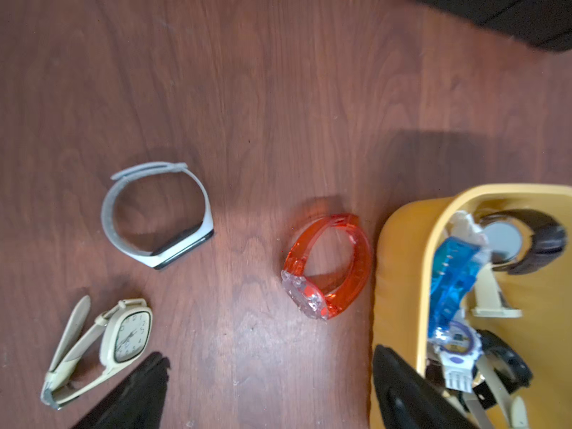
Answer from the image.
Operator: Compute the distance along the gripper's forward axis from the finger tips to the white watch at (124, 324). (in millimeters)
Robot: The axial distance from the jaws to the white watch at (124, 324) is 43 millimeters.
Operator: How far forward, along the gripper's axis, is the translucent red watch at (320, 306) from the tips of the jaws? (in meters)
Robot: Moving straight along its axis, the tool tip reaches the level of the translucent red watch at (320, 306) after 0.061 meters.
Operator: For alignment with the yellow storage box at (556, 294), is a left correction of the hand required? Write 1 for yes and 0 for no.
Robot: 0
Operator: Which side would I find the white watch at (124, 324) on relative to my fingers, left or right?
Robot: With the gripper as reference, the white watch at (124, 324) sits to the left.
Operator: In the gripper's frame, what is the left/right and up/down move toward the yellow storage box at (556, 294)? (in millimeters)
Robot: The alignment correction needed for the yellow storage box at (556, 294) in gripper coordinates is 232 millimeters to the right and 53 millimeters down.
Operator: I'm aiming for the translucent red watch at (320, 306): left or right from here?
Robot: Relative to my fingers, the translucent red watch at (320, 306) is on my right.
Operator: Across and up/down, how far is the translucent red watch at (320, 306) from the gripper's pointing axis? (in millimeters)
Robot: To line the gripper up with the translucent red watch at (320, 306) in its own frame, it should move 31 millimeters to the right and 39 millimeters down.
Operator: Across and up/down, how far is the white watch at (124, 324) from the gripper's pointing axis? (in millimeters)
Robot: To center the white watch at (124, 324) on the tool axis, the gripper moves 94 millimeters to the left and 35 millimeters down.
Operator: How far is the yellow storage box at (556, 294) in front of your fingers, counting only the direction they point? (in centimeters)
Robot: For the fingertips to be even with the yellow storage box at (556, 294), the arm must advance 8.7 centimeters.
